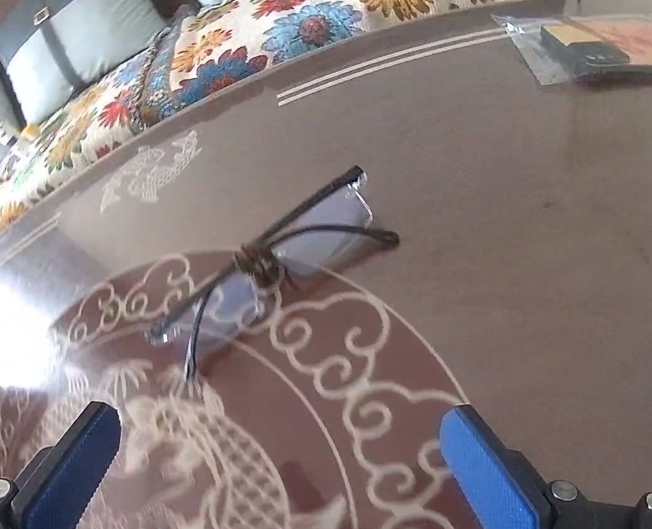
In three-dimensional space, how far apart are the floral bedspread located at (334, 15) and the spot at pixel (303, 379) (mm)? around 590 mm
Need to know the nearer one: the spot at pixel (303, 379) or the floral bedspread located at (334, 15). the spot at pixel (303, 379)
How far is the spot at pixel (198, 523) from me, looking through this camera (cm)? around 13.7 cm
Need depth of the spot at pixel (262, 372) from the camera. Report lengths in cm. around 17.1 cm
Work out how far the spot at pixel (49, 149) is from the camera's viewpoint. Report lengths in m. around 0.704 m
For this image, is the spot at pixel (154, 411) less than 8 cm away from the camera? no
